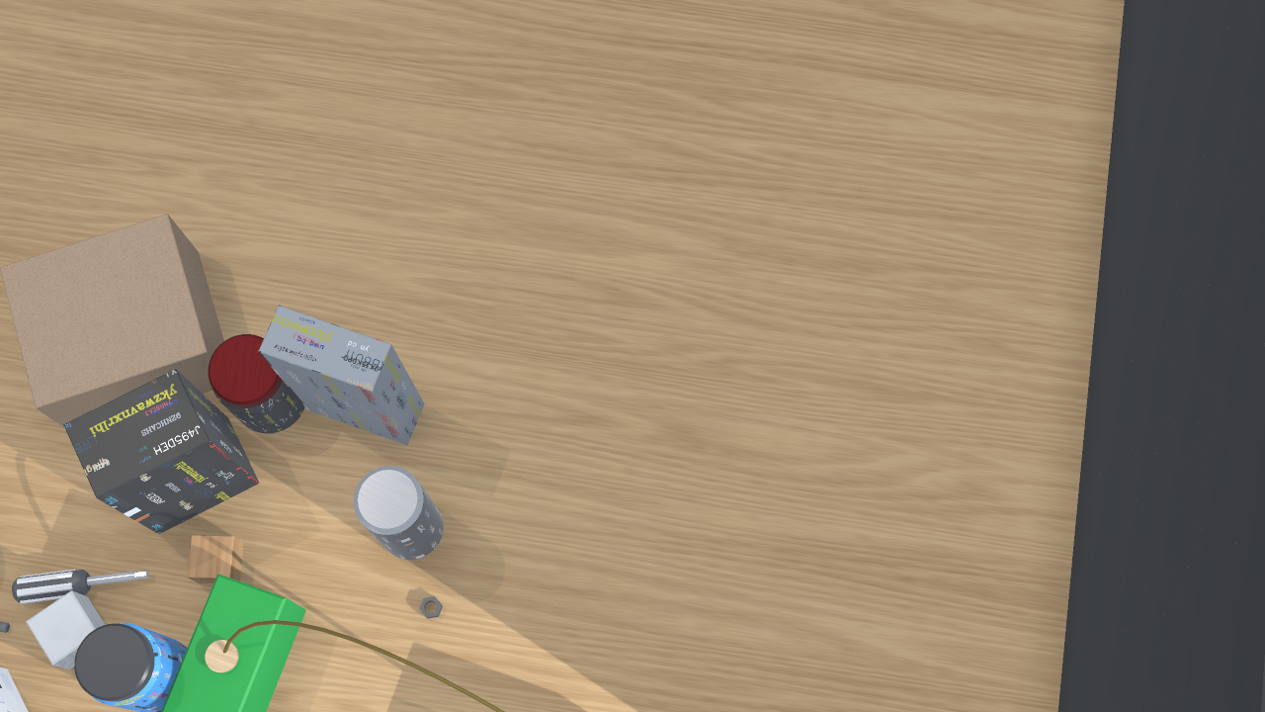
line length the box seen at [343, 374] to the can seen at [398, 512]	0.1 m
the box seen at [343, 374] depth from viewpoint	1.2 m
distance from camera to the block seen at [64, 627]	1.3 m
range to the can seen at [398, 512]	1.3 m
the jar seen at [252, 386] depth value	1.3 m
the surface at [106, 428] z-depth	1.3 m
